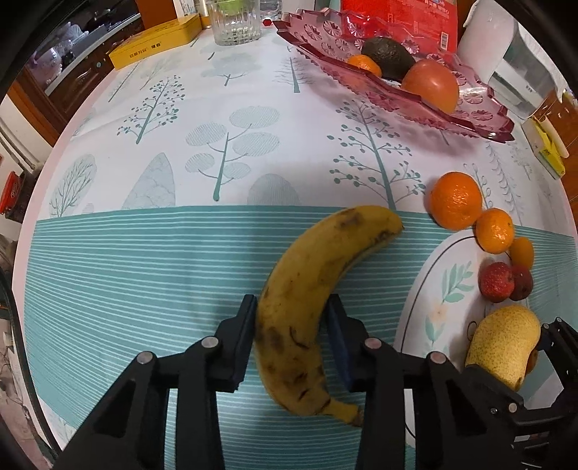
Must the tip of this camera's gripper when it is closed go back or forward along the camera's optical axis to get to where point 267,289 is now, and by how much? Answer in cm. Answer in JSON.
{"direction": "back", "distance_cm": 2.4}

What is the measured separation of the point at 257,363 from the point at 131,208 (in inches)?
5.90

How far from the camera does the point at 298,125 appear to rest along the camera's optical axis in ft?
0.56

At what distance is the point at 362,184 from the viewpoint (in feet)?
0.51

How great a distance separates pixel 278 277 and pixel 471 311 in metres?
0.16

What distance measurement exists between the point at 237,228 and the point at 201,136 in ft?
0.32

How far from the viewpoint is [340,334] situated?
3.39 inches

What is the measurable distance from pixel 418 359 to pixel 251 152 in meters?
0.17

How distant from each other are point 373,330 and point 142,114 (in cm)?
30.3

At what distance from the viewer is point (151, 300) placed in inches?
4.99

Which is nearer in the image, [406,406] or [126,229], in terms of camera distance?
[406,406]

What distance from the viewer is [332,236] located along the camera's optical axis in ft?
0.36

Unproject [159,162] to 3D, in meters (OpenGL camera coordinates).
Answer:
(-0.110, 0.071, -0.158)

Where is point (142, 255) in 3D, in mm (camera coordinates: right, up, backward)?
(-104, -7, -135)

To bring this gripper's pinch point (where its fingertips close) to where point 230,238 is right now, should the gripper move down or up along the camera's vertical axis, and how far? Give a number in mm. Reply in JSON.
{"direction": "up", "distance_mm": 39}

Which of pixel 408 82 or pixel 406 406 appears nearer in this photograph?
pixel 406 406

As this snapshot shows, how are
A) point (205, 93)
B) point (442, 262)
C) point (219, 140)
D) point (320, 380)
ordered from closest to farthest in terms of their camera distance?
point (320, 380)
point (442, 262)
point (219, 140)
point (205, 93)

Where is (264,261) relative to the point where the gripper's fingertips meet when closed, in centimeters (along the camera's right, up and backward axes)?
(-1.4, 2.5, -0.6)

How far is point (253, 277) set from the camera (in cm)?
13.4

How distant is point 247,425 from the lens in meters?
0.10

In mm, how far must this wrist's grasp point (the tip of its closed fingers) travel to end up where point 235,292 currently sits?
32

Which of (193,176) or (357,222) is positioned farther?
(193,176)

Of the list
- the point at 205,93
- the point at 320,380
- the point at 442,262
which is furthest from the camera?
the point at 205,93

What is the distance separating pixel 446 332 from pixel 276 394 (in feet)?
0.42

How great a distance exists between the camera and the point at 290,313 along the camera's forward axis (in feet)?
0.32

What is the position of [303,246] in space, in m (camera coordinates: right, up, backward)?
(0.008, -0.001, -0.111)

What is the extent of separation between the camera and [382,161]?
0.16 m
